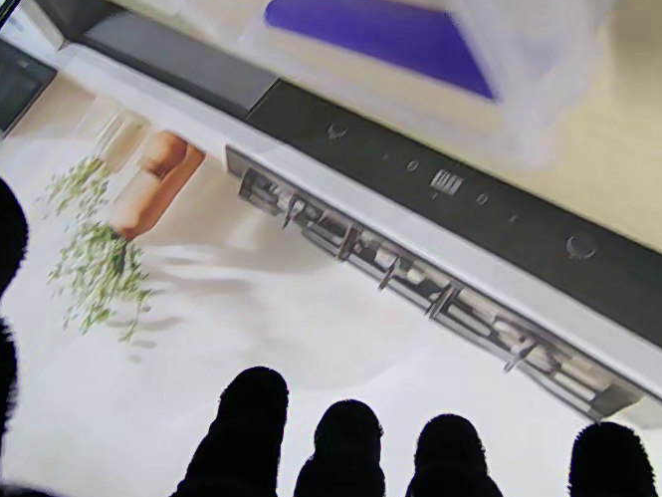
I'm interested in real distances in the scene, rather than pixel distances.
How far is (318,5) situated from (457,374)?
30.5cm

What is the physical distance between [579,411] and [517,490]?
7.3cm

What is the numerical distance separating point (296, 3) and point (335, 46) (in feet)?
0.155

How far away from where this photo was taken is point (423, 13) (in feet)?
0.780

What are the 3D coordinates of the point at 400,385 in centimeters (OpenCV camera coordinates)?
(5.6, 11.3, 45.9)

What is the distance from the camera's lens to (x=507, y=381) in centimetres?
43.4

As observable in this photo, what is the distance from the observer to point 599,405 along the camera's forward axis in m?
0.413

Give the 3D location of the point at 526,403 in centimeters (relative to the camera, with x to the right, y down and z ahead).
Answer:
(14.5, 11.7, 42.5)

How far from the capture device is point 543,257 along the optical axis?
1.417ft

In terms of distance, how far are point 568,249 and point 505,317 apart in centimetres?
6.9

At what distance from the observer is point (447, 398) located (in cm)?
44.4

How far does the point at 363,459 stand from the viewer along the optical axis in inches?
5.39

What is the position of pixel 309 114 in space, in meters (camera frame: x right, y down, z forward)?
(-0.024, -0.138, 0.557)

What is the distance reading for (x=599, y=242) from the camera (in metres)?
0.421

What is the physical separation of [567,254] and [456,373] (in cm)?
12.5

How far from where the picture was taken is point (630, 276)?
406 mm

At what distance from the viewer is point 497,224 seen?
45.2 centimetres
